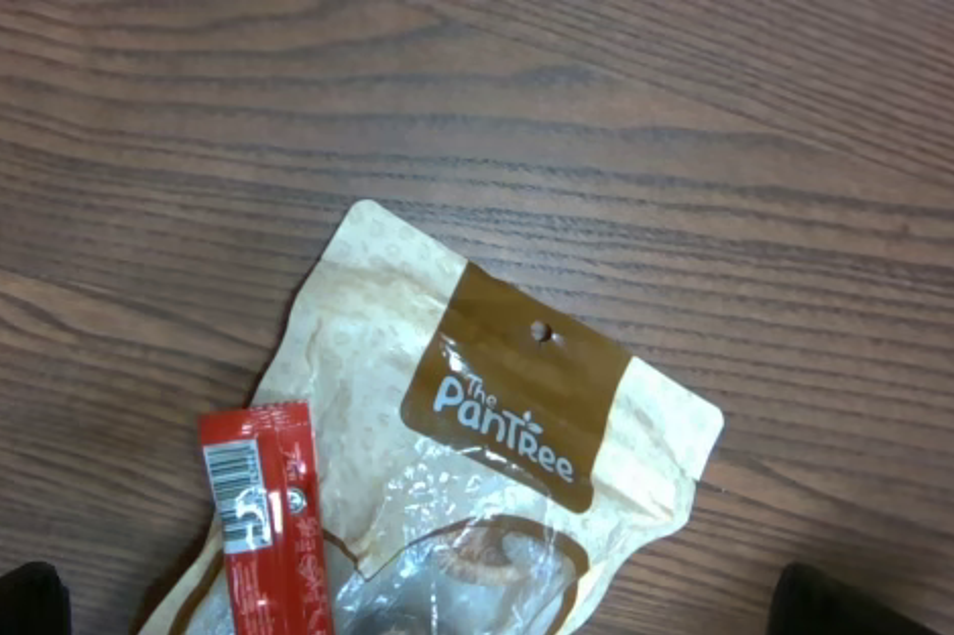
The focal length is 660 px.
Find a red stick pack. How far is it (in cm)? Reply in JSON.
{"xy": [257, 440], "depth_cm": 19.9}
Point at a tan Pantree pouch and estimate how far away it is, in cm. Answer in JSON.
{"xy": [515, 444], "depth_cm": 20.7}
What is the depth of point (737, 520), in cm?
24.7
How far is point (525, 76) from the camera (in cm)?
23.0
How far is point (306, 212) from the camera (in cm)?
22.1
